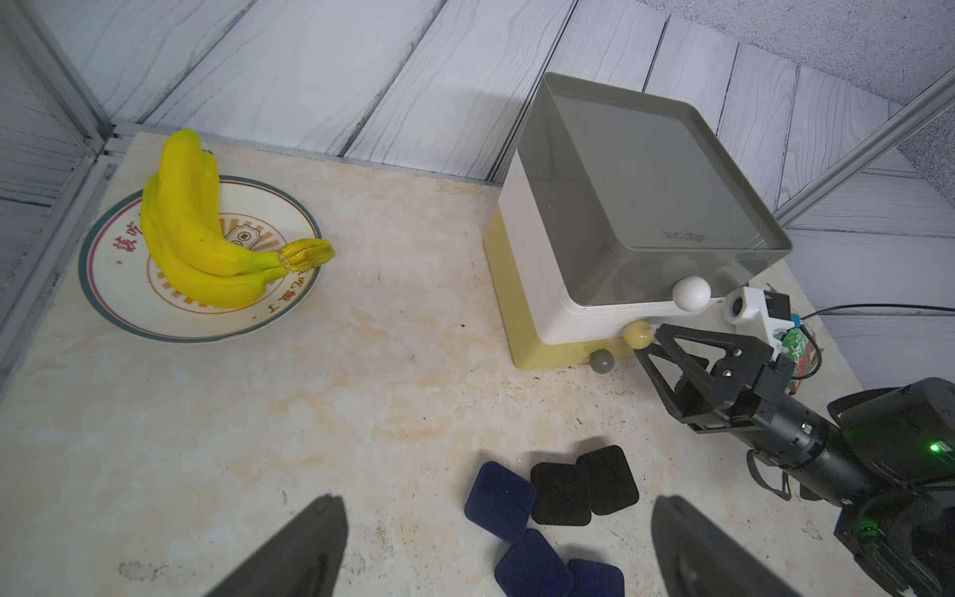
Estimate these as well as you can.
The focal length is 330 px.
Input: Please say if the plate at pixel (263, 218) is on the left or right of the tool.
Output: left
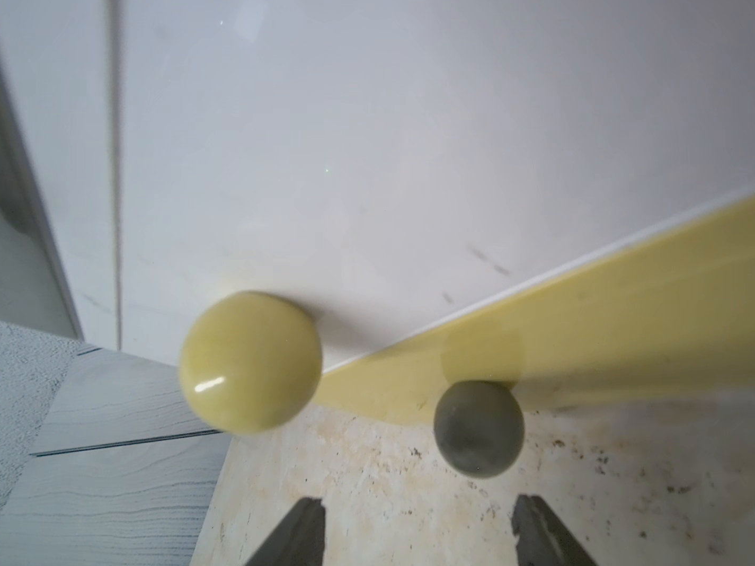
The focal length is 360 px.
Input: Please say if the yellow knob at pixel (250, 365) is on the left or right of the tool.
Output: left
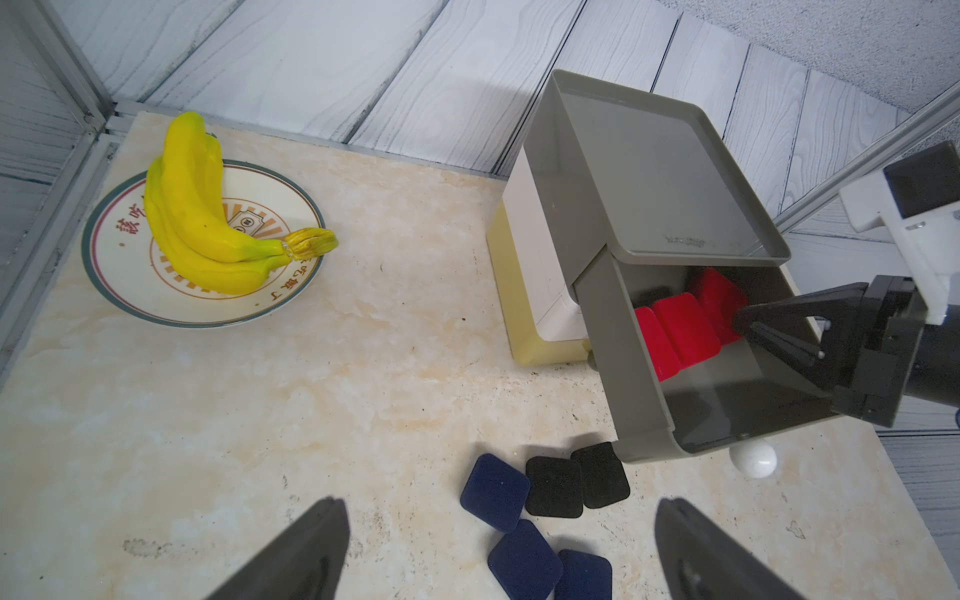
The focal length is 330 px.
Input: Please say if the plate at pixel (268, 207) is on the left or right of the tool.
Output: left
